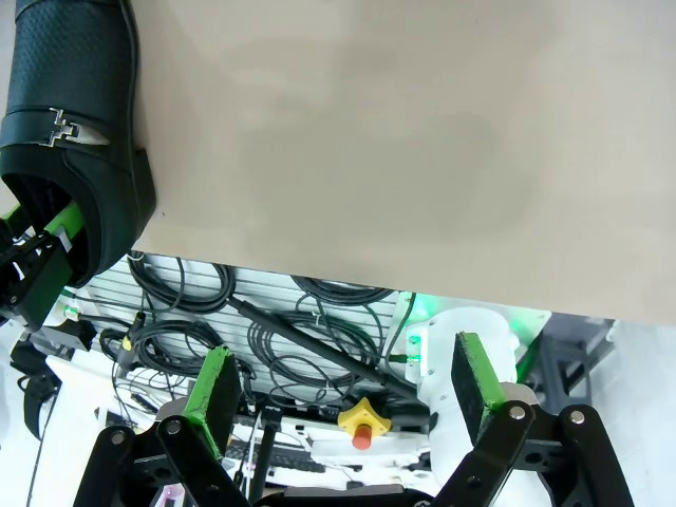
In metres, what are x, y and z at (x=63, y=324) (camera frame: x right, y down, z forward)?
(-0.612, 0.136, 0.695)

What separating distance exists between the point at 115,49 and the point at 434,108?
20.4cm

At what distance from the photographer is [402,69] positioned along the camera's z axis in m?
0.21

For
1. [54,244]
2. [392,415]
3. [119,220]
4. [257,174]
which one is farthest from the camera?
[392,415]

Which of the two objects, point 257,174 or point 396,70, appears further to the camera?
point 257,174

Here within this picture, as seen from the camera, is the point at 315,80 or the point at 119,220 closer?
the point at 315,80

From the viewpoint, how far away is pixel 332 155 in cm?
25.7

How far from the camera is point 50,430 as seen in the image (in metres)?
1.96

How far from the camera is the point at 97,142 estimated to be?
0.20 meters

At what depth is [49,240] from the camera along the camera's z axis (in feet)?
0.68

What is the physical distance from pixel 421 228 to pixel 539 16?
6.94 inches

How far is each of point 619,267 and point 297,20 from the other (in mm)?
327

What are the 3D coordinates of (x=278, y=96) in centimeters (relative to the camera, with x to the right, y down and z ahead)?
(-3.9, -10.8, 23.1)

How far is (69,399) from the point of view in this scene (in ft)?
7.01

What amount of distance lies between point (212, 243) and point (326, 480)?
814 mm

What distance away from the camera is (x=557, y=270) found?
0.30 meters

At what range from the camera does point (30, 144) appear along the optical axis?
0.561 ft

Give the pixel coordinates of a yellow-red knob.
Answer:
[363,419]
